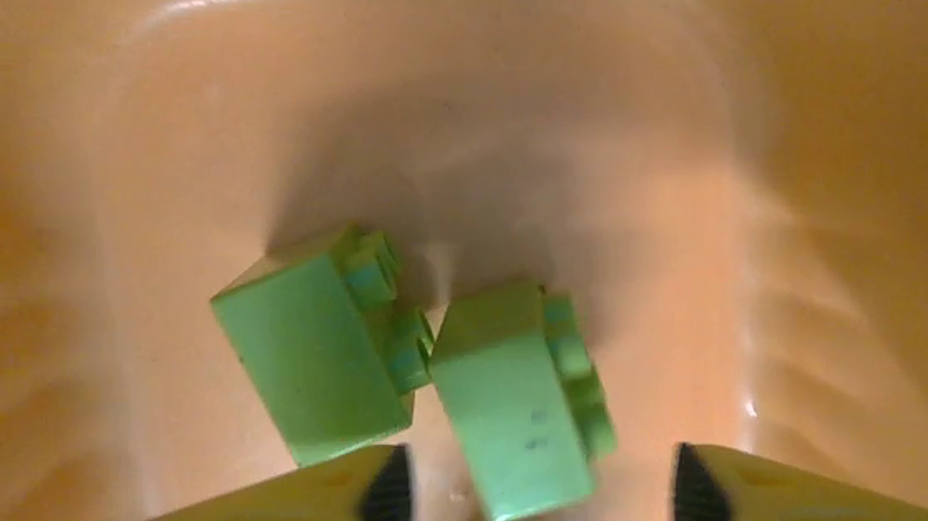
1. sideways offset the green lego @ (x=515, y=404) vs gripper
left by 4 mm
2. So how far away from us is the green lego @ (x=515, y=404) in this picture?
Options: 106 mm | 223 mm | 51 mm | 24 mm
106 mm
